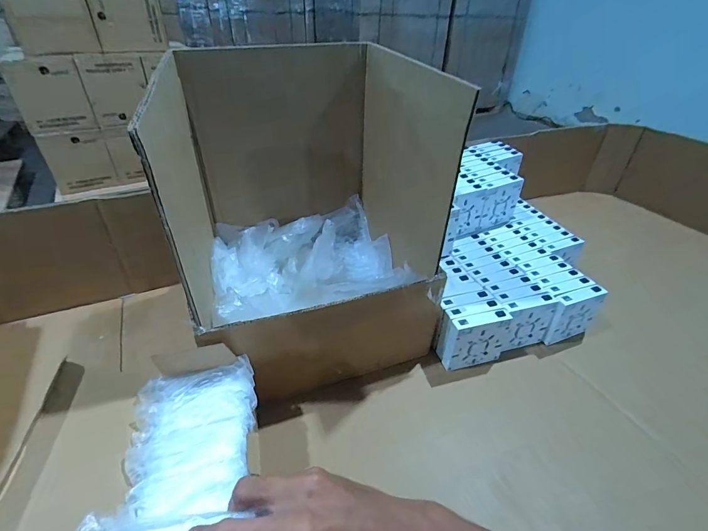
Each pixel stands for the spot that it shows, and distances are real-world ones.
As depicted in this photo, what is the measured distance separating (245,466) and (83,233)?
18.15 inches

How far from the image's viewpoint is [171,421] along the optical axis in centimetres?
35.4

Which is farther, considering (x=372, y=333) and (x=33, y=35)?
(x=33, y=35)

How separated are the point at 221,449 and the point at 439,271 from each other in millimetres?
311

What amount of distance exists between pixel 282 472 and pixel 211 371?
0.14 meters

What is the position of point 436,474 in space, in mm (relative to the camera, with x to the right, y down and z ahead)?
(100, 254, 448)

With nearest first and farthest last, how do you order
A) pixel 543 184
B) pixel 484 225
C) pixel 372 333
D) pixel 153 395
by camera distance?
pixel 153 395, pixel 372 333, pixel 484 225, pixel 543 184

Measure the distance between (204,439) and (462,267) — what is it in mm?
436

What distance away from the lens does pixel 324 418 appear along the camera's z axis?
1.560ft

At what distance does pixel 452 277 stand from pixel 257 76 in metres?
0.41

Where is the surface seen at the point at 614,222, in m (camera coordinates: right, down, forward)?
(0.661, -0.109, 0.933)

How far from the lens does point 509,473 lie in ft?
1.39

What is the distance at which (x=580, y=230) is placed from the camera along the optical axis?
3.476ft

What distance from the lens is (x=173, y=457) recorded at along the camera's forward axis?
334 mm

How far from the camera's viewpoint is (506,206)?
68.1cm

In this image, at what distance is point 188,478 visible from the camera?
0.32m

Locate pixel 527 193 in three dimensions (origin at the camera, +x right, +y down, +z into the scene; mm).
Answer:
(644, -267, 1366)

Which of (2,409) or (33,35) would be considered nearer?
(2,409)

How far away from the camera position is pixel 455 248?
0.64 metres

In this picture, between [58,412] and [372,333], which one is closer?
[58,412]

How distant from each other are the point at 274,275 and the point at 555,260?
0.47 m

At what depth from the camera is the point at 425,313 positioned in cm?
52.3

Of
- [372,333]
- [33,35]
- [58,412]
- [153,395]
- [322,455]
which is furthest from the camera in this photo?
[33,35]
